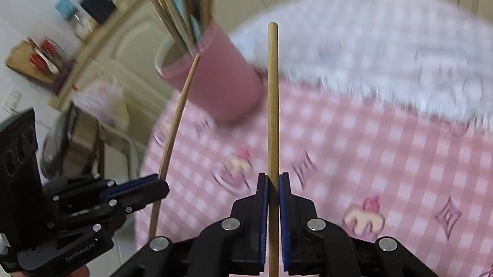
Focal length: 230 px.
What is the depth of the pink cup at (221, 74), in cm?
27.3
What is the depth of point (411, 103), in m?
0.203
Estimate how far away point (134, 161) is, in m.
1.013
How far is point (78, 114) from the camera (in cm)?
67.7
